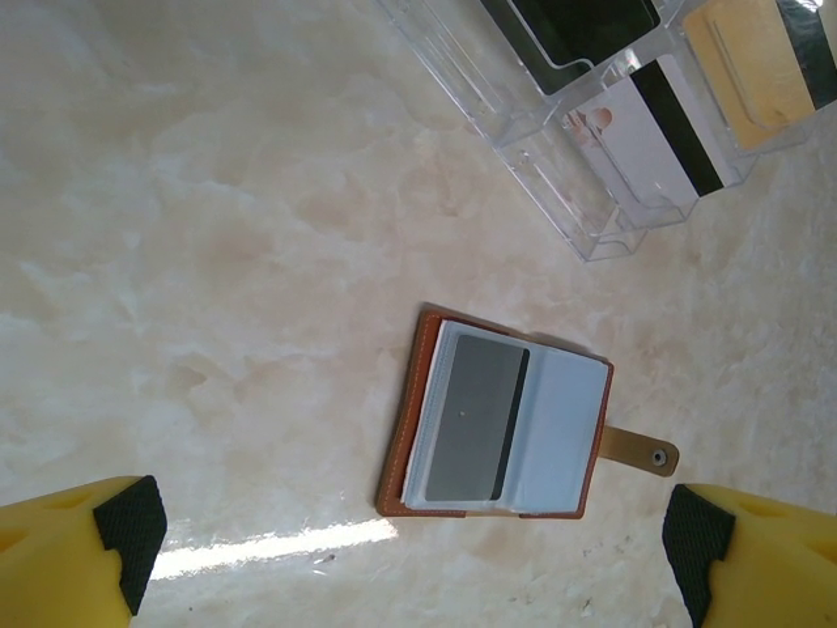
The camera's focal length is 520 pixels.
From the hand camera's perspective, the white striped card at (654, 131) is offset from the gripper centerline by 4.4 centimetres up.
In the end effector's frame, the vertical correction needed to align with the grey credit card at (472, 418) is 9.2 centimetres down.
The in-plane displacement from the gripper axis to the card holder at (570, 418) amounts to 9.5 centimetres to the right and 11.9 centimetres down.
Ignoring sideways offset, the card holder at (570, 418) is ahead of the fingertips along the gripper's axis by 18.5 centimetres.
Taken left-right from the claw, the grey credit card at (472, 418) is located 3.1 centimetres to the right.
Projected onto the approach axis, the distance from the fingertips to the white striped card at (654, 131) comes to 20.6 centimetres.
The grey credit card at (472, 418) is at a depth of 26.8 centimetres.
